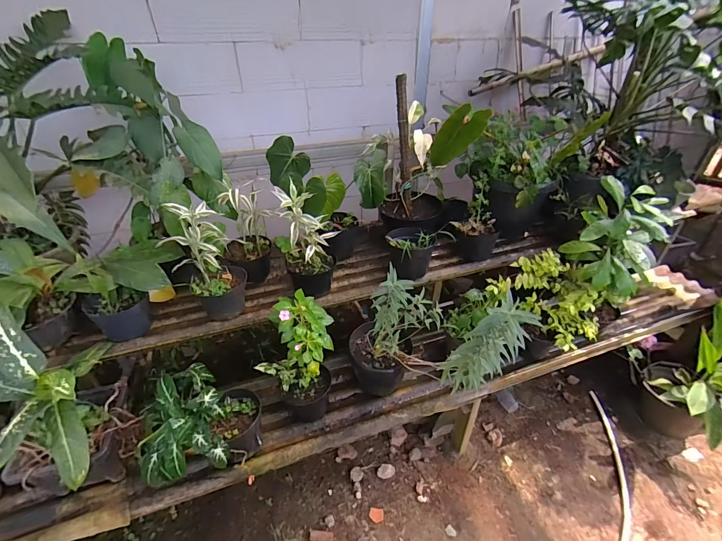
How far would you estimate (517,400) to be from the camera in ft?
5.739

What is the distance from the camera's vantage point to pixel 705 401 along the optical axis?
1.317 metres

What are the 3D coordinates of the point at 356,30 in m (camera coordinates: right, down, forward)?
(-0.021, -1.181, 1.765)

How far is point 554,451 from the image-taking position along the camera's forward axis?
5.153 ft

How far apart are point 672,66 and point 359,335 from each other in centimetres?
174.4

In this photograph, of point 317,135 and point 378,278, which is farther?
point 317,135

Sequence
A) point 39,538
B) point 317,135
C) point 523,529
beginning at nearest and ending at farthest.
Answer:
point 39,538, point 523,529, point 317,135

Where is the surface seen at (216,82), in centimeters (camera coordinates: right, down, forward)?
(-66.8, -87.3, 166.3)

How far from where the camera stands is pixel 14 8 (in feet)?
4.397

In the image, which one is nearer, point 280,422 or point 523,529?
point 280,422

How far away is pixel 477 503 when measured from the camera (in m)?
1.409

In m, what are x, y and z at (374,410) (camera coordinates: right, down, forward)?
(0.047, 0.486, 1.245)

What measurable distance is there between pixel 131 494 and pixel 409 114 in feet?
5.036

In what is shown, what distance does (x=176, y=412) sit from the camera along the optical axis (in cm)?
95.7

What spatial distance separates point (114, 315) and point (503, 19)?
2348 mm

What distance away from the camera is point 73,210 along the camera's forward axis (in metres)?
1.476

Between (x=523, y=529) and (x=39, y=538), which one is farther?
(x=523, y=529)

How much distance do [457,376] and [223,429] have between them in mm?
705

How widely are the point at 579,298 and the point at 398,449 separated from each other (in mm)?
981

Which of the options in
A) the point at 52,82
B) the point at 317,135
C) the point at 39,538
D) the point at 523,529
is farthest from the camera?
the point at 317,135

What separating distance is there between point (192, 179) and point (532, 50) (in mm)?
2061

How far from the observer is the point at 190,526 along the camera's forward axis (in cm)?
141.6

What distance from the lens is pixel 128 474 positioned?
1065 millimetres
